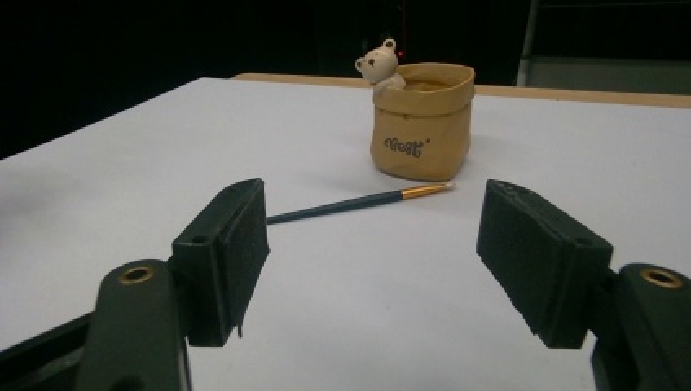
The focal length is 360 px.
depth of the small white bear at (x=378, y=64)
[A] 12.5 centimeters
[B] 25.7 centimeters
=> [B]
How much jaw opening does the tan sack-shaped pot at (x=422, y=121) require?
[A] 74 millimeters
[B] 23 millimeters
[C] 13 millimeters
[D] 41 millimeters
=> [A]
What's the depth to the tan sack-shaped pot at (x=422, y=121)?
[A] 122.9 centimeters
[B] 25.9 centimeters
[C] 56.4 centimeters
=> [B]
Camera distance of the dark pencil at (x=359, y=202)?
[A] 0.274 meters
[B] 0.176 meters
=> [A]
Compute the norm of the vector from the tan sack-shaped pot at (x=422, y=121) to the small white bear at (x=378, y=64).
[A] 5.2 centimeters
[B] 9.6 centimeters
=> [A]
